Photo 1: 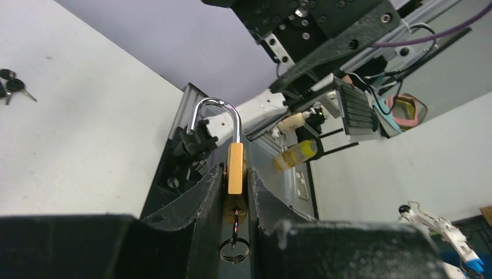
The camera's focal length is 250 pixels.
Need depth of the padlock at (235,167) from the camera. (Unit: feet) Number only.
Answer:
0.4
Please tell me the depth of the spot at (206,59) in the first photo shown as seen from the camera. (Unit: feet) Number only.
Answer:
2.6
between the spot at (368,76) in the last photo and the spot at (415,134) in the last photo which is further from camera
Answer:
spot at (415,134) in the last photo
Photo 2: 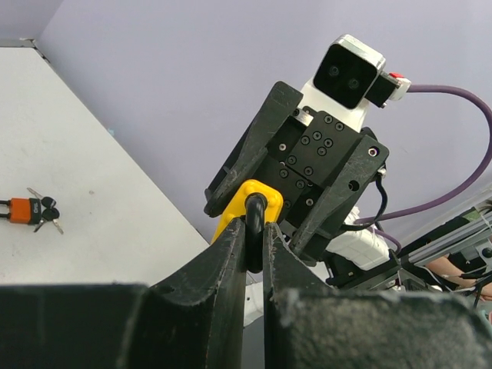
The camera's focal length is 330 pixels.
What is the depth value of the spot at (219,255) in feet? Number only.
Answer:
0.3
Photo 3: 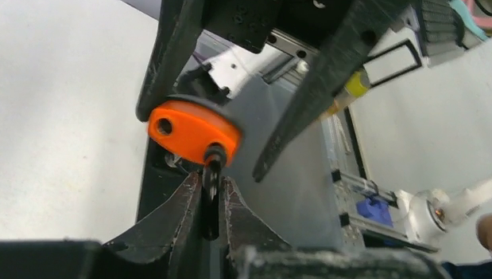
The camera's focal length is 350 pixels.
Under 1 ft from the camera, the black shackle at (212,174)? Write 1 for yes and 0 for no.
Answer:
1
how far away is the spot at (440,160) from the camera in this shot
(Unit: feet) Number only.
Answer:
7.4
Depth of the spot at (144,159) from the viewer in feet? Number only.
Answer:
1.9
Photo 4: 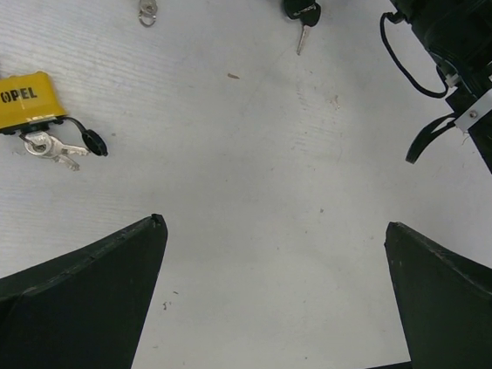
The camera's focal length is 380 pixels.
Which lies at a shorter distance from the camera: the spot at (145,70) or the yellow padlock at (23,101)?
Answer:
yellow padlock at (23,101)
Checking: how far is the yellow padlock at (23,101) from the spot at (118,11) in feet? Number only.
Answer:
0.4
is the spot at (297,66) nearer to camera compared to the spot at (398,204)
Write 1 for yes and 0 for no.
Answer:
1
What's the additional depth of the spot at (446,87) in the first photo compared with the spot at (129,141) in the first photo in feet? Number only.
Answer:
5.7
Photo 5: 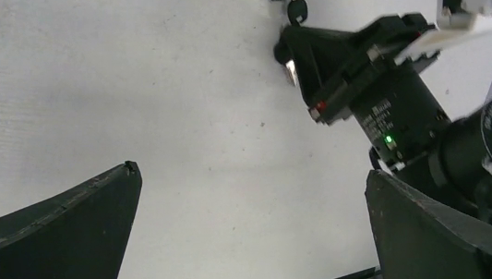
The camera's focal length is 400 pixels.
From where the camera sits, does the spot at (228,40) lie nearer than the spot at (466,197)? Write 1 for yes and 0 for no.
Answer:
0
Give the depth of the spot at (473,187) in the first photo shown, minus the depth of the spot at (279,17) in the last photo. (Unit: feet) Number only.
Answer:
4.8
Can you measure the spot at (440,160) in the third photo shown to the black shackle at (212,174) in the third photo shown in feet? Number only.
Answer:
8.1
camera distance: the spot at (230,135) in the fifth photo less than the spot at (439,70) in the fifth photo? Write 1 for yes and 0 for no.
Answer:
1
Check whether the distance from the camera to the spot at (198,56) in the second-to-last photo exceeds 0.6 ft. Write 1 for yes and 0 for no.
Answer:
1
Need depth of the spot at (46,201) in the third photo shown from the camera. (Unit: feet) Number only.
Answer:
1.4
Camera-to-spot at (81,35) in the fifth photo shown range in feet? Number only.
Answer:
0.9
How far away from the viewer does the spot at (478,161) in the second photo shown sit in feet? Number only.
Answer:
2.5
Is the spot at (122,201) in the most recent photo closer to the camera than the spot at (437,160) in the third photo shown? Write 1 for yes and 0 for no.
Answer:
1
